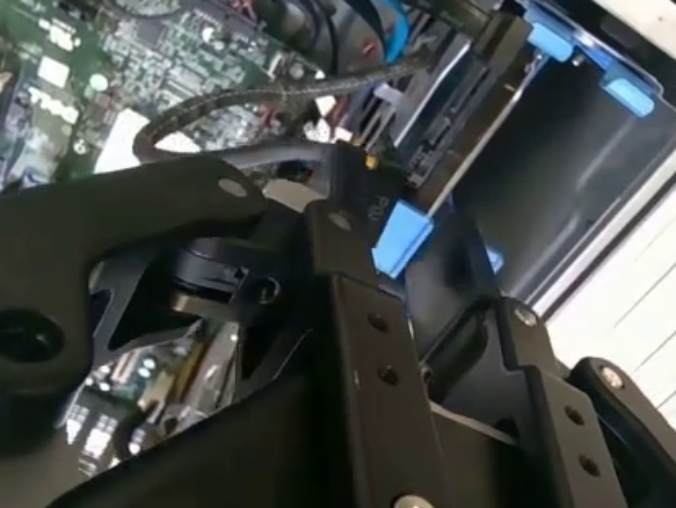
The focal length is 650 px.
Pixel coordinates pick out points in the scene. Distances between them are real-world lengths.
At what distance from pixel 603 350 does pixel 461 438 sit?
0.385 metres

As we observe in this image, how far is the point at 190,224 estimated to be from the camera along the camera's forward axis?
9.8cm

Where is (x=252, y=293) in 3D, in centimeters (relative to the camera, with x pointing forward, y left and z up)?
(11.3, 1.5, -0.7)

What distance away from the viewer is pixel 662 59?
0.584 ft

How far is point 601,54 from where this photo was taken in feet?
0.625

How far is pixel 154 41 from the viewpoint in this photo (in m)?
0.325

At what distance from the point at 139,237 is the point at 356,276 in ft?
0.108

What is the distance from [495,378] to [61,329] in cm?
7.1

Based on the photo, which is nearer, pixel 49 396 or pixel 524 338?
pixel 49 396

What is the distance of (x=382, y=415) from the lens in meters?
0.077

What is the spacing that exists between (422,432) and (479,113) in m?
0.142

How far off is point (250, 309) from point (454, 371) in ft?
0.135

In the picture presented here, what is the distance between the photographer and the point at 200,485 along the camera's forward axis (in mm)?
68

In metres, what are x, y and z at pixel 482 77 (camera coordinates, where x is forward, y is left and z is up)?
(0.192, -0.044, 0.054)

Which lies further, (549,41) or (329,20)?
(329,20)

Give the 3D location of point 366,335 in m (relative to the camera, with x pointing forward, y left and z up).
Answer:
(0.089, -0.004, -0.011)

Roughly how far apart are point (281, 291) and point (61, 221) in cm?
3.9

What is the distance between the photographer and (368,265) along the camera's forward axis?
107mm

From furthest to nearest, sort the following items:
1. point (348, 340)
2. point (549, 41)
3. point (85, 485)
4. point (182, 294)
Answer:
point (549, 41) → point (182, 294) → point (348, 340) → point (85, 485)

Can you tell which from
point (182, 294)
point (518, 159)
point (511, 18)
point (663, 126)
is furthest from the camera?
point (518, 159)

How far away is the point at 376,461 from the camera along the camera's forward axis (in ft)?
0.232

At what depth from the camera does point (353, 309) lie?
0.092 m

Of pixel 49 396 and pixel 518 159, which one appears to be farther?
pixel 518 159
